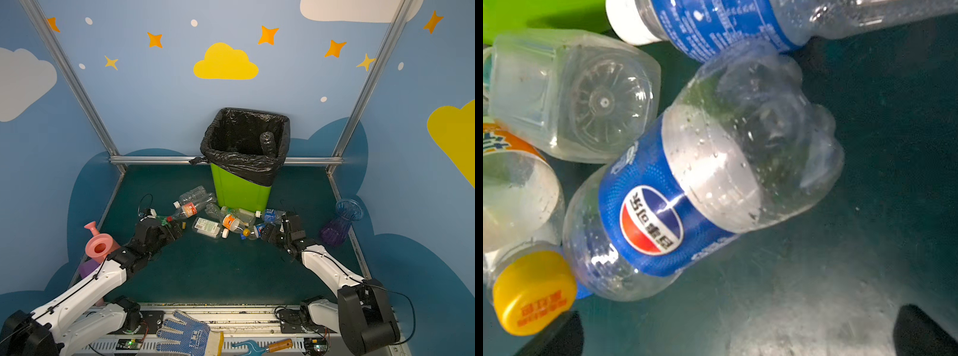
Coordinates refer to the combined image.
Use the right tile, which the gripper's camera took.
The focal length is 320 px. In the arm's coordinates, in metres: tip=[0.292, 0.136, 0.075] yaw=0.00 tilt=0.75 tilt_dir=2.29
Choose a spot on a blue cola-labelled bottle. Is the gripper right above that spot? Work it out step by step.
Blue cola-labelled bottle: at (699, 185)
Spot straight below the gripper: (798, 267)
Error right in the picture ≈ -0.011 m
Error up in the picture ≈ 0.038 m
Picture right, in the arm's axes = (cos(yaw), sin(yaw)) = (cos(0.00), sin(0.00)) = (1.000, 0.000)
Picture up, in the arm's axes = (-sin(yaw), cos(yaw)) = (0.000, 1.000)
Move = error right × picture right + error up × picture up = -0.011 × (1.000, 0.000) + 0.038 × (0.000, 1.000) = (-0.011, 0.038) m
New position = tip + move = (0.292, 0.136) + (-0.011, 0.038) = (0.281, 0.174) m
Distance to move = √((-0.011)² + 0.038²) = 0.040 m
Lined up (within 0.02 m)? 0.040 ≥ 0.02, so no
